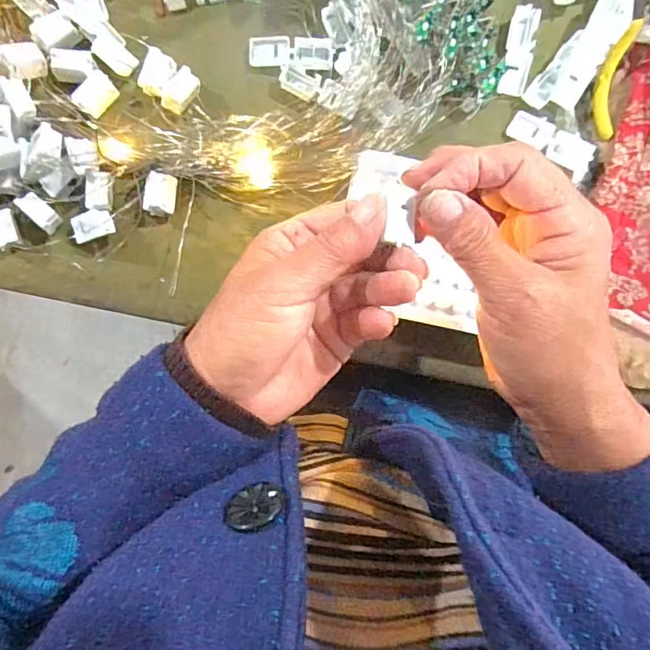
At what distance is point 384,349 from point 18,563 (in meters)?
0.235

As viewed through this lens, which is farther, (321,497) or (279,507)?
(321,497)

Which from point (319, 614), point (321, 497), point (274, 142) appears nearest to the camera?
point (319, 614)

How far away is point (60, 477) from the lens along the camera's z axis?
23.3 centimetres

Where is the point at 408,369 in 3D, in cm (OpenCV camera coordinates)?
(5.8, 3.1, 34.9)

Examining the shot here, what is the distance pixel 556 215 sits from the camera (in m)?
0.210

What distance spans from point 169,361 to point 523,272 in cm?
15.6

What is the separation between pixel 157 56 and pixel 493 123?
228 mm

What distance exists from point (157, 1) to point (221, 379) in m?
0.274

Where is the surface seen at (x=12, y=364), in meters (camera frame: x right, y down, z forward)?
(-0.653, 0.082, 1.026)

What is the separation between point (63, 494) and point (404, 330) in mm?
223

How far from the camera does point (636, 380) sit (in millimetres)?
340

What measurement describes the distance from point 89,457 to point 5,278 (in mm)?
175

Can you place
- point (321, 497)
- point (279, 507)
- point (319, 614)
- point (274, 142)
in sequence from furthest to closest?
1. point (274, 142)
2. point (321, 497)
3. point (319, 614)
4. point (279, 507)

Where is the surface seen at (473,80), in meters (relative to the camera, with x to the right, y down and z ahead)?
(0.096, -0.158, 0.325)

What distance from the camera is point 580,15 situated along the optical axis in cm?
34.3

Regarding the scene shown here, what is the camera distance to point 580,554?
190 mm

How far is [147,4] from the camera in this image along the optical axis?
0.327m

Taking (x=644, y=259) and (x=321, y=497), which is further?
(x=644, y=259)

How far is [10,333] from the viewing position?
1.016 meters

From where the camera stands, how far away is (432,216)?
21.7cm

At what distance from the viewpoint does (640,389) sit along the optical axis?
0.342m

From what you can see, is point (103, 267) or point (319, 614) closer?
point (319, 614)
